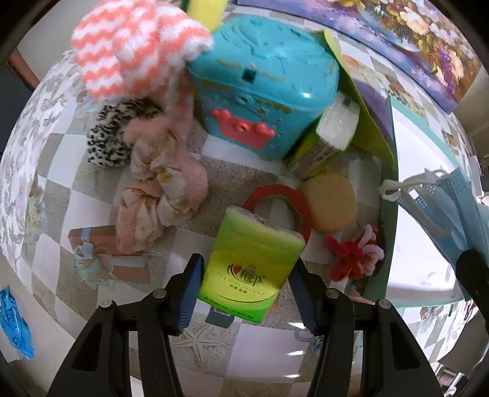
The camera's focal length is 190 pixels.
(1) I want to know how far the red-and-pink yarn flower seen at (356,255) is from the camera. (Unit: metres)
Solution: About 0.123 m.
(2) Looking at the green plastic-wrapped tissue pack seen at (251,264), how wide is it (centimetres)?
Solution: Roughly 4.5 cm.
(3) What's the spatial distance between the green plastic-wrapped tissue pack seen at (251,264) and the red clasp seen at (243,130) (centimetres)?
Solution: Around 8.3 cm.
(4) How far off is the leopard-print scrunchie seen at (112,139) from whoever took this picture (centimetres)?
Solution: 11.7 cm, roughly.
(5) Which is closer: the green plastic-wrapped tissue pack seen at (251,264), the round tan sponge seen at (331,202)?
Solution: The green plastic-wrapped tissue pack.
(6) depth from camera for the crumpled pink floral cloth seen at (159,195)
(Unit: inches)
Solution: Around 4.5 in.
